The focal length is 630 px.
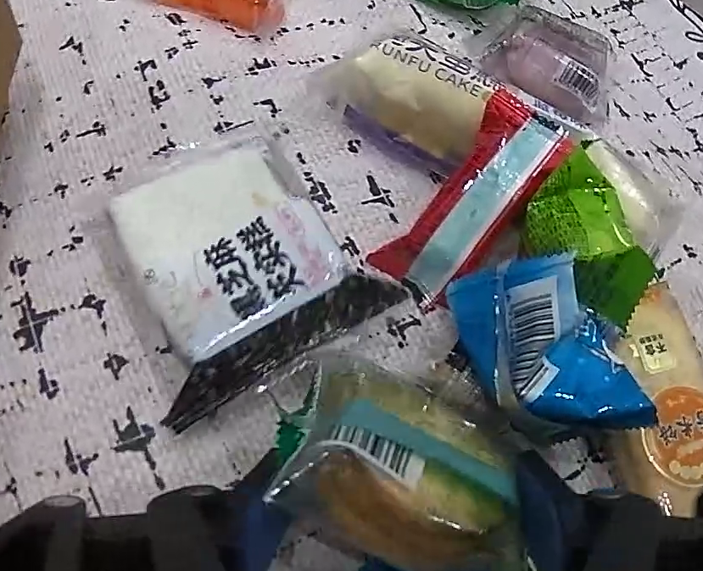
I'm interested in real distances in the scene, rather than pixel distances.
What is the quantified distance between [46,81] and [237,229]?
11.3cm

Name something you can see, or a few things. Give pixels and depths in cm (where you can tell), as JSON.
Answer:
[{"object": "clear-wrapped cake", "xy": [412, 486]}, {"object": "red strip", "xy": [480, 205], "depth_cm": 17.9}, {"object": "worktop", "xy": [90, 427], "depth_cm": 15.8}, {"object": "white sesame pack", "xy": [234, 256], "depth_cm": 15.9}]

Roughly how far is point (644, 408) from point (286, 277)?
0.096 meters

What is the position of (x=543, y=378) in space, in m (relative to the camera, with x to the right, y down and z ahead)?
(0.045, 0.022, 0.144)

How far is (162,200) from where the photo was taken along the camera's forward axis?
6.62 inches

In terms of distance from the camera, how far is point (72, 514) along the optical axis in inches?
3.37

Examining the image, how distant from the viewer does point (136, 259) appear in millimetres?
157

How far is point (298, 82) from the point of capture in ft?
0.729

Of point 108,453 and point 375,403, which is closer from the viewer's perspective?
point 375,403

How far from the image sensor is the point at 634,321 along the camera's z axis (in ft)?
0.585

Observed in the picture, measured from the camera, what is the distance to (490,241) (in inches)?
7.06

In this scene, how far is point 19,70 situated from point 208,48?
7.5 cm

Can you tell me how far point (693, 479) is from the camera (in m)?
0.154

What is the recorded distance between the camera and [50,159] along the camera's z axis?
0.637 ft

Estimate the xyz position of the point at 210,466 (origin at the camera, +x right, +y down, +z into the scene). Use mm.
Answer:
(-38, 47, 160)

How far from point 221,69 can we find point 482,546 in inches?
7.13

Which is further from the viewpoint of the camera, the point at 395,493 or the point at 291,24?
the point at 291,24

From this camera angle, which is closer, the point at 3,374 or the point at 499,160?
the point at 3,374
